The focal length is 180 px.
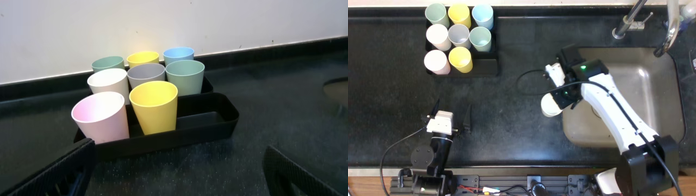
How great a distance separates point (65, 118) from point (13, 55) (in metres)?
0.25

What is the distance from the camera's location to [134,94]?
0.29m

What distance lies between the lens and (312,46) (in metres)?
0.57

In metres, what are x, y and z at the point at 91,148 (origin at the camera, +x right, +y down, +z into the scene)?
(-0.042, 0.027, 0.094)

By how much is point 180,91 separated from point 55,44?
365 mm

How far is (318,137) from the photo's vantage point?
290 mm

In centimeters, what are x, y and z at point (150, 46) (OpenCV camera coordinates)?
(-5.9, -15.0, 50.4)

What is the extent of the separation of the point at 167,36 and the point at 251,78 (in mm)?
262

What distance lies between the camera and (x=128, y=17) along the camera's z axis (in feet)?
1.50

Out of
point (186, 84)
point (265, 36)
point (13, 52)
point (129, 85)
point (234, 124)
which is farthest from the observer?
point (265, 36)

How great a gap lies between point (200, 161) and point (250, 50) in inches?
16.60

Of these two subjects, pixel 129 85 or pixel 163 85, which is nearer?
pixel 163 85

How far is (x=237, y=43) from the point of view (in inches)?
21.40

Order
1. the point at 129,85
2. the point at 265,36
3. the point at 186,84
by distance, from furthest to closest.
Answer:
the point at 265,36
the point at 129,85
the point at 186,84

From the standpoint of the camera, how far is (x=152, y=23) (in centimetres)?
47.5

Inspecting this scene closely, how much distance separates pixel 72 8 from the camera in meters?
0.43

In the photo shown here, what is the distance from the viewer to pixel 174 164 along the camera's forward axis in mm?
268

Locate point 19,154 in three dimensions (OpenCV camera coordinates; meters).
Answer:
(-0.271, 0.100, 0.313)

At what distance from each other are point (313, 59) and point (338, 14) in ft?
0.51

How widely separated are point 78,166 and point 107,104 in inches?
8.70

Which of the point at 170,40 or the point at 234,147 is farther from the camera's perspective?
the point at 170,40

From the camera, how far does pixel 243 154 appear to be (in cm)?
27.5

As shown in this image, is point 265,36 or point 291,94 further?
point 265,36
